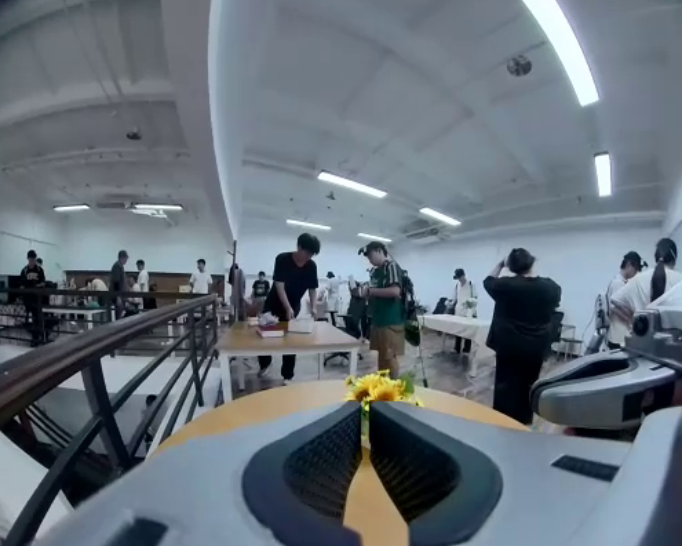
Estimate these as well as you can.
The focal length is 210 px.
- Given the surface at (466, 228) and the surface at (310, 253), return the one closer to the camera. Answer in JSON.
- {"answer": "surface at (310, 253)"}
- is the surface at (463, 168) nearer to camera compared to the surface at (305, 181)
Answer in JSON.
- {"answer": true}
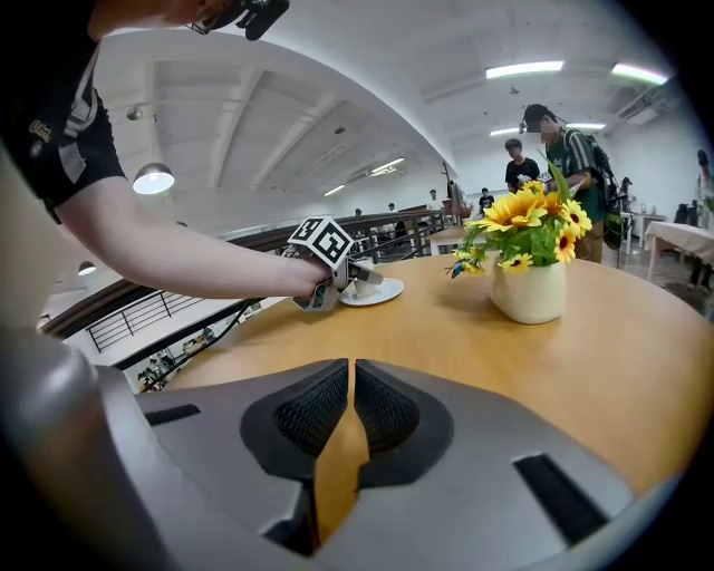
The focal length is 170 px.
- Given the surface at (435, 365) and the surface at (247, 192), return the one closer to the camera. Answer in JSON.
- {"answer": "surface at (435, 365)"}
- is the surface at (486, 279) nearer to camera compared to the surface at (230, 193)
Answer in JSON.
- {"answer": true}
